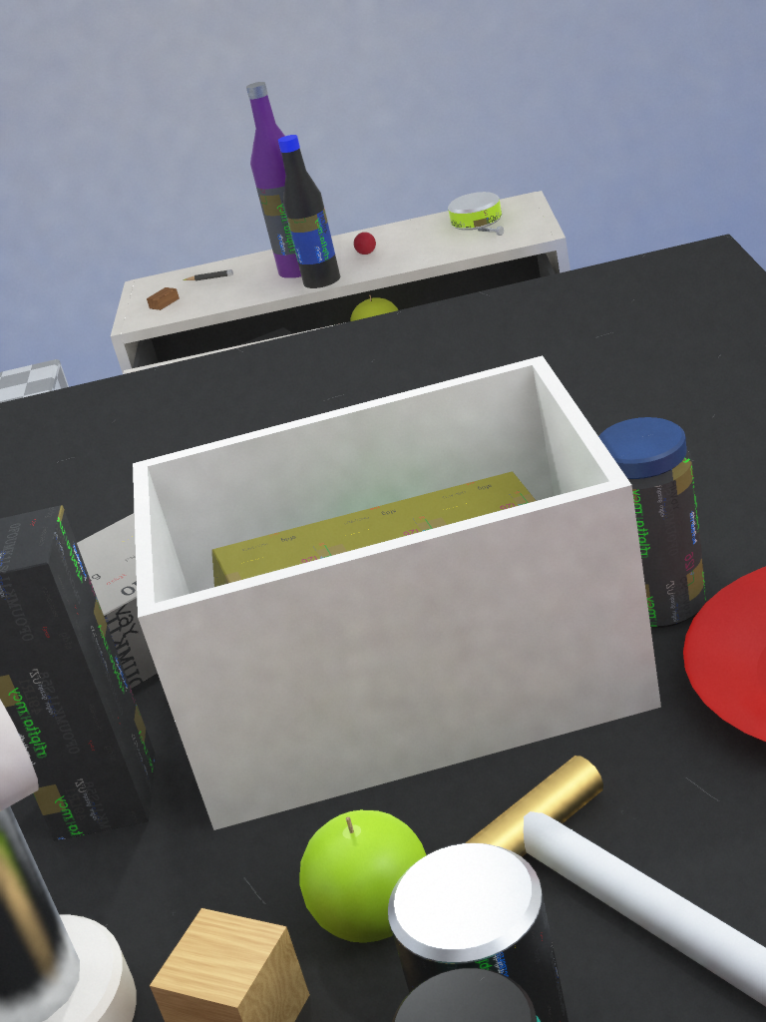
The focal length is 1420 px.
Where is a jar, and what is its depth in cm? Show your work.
Location: (662, 514)
Opposite edges: (637, 418), (691, 616)
Apparent size = √((691 - 637)² + (616 - 418)²) = 205 px
Physical size ≈ 14.4 cm
Distance = focal length × physical size / apparent size = 1420 × 14.4 / 205 = 99.7 cm
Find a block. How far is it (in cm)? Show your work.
Location: (230, 973)
Opposite edges: (164, 965), (298, 965)
Apparent size = 298 - 164 = 134 px
Physical size ≈ 7.2 cm
Distance = focal length × physical size / apparent size = 1420 × 7.2 / 134 = 76.3 cm
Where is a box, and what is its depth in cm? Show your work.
Location: (68, 683)
Opposite edges: (5, 517), (113, 828)
Apparent size = √((113 - 5)² + (828 - 517)²) = 329 px
Physical size ≈ 21.7 cm
Distance = focal length × physical size / apparent size = 1420 × 21.7 / 329 = 93.7 cm
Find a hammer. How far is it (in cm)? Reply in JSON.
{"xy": [620, 879], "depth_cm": 77.3}
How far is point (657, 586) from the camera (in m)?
0.970
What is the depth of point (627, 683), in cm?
91.0
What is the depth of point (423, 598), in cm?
85.2
